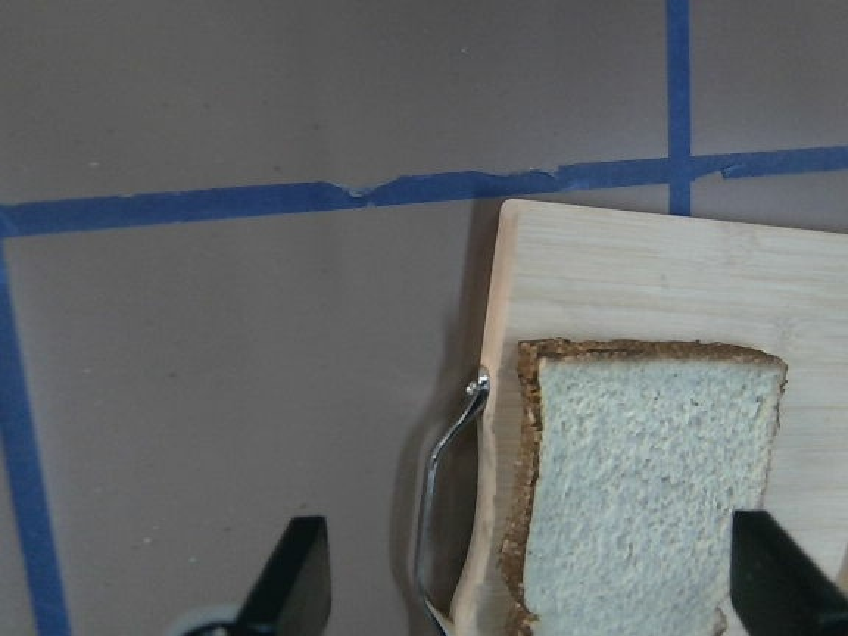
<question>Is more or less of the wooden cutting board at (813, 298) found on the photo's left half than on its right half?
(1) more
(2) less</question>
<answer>(2)</answer>
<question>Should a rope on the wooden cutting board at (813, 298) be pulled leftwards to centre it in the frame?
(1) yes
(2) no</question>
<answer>(1)</answer>
